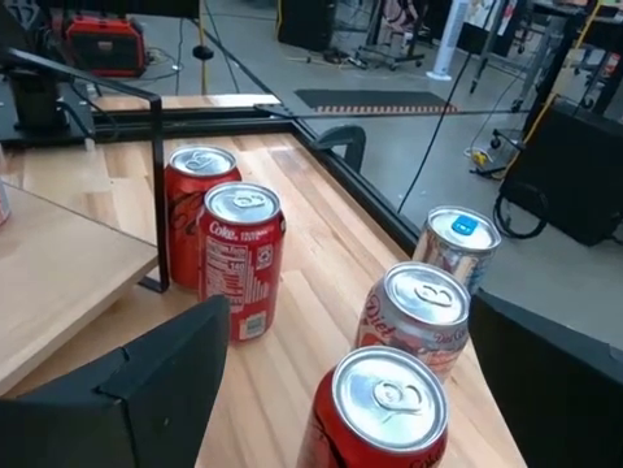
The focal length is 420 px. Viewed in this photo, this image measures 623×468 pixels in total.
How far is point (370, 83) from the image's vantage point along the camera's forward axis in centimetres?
384.8

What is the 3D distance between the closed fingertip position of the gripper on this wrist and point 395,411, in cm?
10.1

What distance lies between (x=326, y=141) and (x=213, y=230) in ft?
1.286

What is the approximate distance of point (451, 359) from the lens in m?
0.251

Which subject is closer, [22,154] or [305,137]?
[22,154]

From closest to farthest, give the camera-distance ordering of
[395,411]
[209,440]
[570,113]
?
1. [395,411]
2. [209,440]
3. [570,113]

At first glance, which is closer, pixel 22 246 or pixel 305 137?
pixel 22 246

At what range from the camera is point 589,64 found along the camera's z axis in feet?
9.320

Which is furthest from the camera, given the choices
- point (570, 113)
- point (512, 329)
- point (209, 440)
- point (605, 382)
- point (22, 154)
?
point (570, 113)

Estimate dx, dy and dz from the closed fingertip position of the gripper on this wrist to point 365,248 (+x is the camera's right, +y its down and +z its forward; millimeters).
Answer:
(50, -2, 376)

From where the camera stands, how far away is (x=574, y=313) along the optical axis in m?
1.656

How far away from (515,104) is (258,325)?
3.949m

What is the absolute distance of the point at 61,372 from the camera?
0.307 meters

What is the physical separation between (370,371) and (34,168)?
1.669 feet

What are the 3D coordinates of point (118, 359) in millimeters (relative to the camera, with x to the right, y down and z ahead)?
(-32, 21, 70)

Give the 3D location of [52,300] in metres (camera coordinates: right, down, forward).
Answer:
(-0.186, 0.048, 0.302)

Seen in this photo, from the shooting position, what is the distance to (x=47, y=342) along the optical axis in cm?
27.4

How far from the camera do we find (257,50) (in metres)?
4.259

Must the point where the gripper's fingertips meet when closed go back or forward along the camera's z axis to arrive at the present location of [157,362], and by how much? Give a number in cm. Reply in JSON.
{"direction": "back", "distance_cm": 4.0}

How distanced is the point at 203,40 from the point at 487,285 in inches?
54.95

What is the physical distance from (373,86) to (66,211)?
3.766m

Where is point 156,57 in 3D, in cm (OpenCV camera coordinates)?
(-127.6, -144.8, 346.7)

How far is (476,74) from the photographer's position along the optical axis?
13.736 ft

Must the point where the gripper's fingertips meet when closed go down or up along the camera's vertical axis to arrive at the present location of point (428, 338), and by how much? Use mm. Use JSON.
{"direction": "down", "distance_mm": 41}

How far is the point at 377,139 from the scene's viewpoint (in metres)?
2.868

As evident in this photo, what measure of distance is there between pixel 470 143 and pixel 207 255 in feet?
10.209

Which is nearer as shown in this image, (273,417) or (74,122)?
(273,417)
